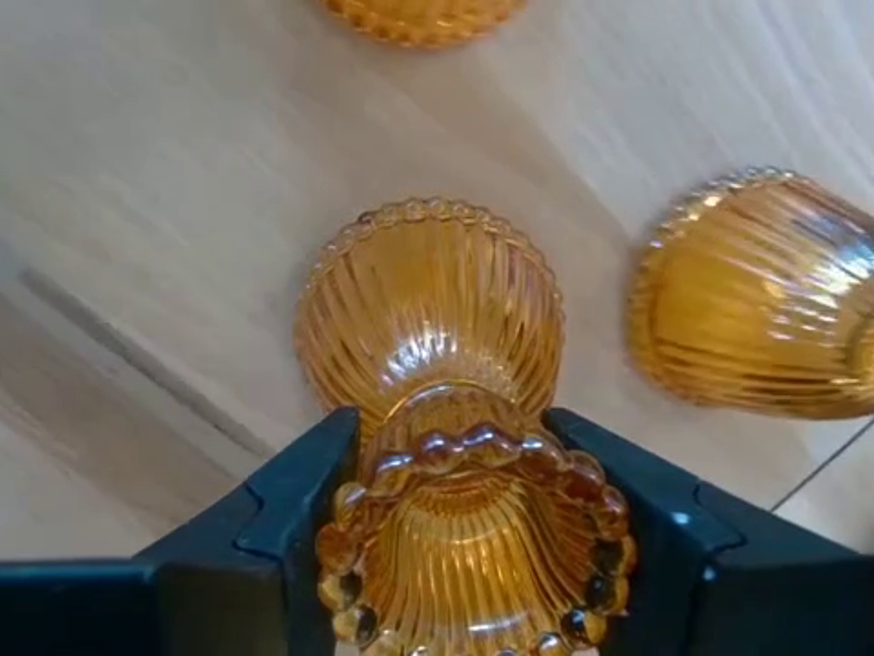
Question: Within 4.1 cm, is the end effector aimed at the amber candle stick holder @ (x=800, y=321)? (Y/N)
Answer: N

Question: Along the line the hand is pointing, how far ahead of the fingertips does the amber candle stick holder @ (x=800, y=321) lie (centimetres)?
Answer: Depth-wise, along the approach, the amber candle stick holder @ (x=800, y=321) lies in front of the fingers by 2.6 cm.

